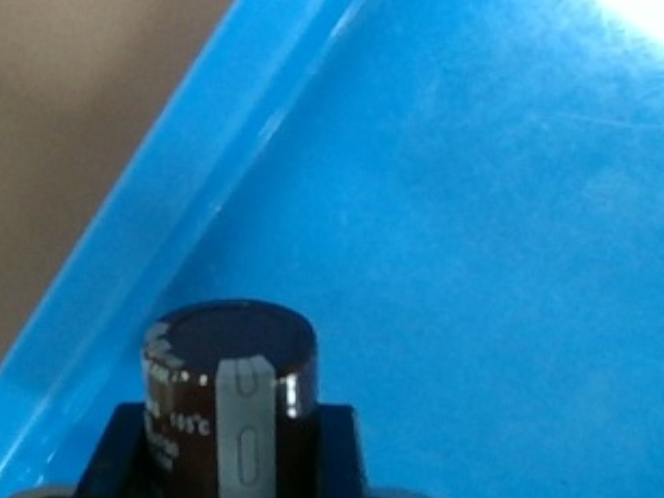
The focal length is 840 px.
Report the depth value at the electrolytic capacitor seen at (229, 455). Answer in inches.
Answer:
5.4 in.
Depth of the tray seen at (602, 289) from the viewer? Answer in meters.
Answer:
0.205 m.
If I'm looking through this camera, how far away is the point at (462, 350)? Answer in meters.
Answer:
0.210 m.
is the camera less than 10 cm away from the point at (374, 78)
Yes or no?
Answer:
No.
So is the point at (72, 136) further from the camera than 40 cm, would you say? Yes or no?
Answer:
No.
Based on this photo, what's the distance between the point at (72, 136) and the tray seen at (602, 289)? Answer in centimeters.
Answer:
13.0 cm.
